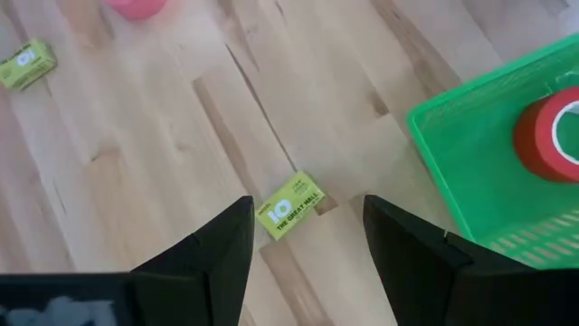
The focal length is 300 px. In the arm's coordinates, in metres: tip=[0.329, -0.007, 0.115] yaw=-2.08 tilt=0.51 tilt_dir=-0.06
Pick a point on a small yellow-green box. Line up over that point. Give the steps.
Small yellow-green box: at (289, 206)
Spot straight below the gripper: (338, 199)
Gap right in the image ≈ -0.036 m
Gap up in the image ≈ -0.005 m
Image right, in the arm's axes = (cos(yaw), sin(yaw)) = (cos(-2.08), sin(-2.08)) = (-0.487, -0.873)
Image up, in the arm's axes = (-sin(yaw), cos(yaw)) = (0.873, -0.487)
Move = gap right · image right + gap up · image up = -0.036 · (-0.487, -0.873) + (-0.005) · (0.873, -0.487) = (0.013, 0.034) m
New position = tip + move = (0.329, -0.007) + (0.013, 0.034) = (0.342, 0.027) m
Length of the move = √(0.013² + 0.034²) = 0.036 m
Already lined up (within 0.02 m)? 0.036 ≥ 0.02, so no
